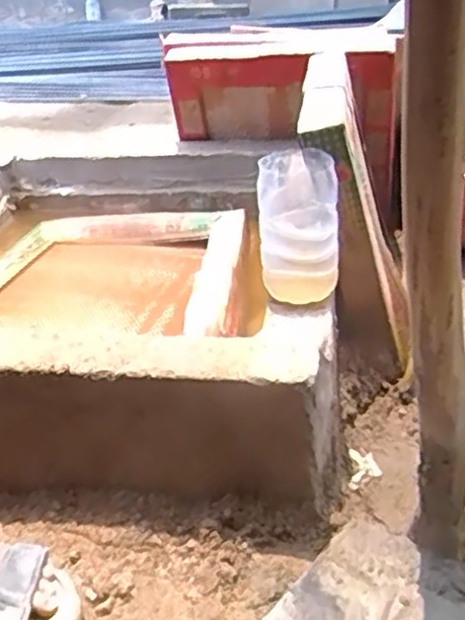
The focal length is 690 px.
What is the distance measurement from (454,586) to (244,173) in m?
0.761

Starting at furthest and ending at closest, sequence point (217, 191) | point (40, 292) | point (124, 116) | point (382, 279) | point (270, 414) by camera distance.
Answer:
point (124, 116) > point (217, 191) > point (40, 292) > point (382, 279) > point (270, 414)

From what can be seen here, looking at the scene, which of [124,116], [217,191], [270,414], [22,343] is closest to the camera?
[270,414]

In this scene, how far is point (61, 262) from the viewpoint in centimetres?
120.8

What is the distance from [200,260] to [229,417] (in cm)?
47.5

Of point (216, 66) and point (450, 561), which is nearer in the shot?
point (450, 561)

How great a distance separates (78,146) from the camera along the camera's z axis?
2348mm

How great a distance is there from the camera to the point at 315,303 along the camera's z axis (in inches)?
29.72

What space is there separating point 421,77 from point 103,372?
1.450 feet

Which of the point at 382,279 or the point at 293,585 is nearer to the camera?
the point at 293,585

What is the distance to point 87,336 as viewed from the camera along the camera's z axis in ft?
2.460

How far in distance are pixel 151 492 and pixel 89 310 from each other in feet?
1.304

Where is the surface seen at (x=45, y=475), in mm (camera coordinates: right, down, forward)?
(-209, 185, 788)

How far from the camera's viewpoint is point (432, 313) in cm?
49.0

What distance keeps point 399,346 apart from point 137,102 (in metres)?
1.642

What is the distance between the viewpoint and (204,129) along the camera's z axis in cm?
125.2

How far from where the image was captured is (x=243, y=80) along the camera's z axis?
117.6 cm

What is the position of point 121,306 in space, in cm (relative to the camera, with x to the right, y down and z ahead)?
(-17.0, -0.6, 106.3)

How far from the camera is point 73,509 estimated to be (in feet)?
2.538

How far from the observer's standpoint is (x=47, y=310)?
3.585ft

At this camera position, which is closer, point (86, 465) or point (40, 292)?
point (86, 465)

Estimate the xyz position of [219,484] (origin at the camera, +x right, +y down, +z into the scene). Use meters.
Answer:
(-0.014, 0.182, 0.738)

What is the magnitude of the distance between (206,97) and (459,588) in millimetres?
886
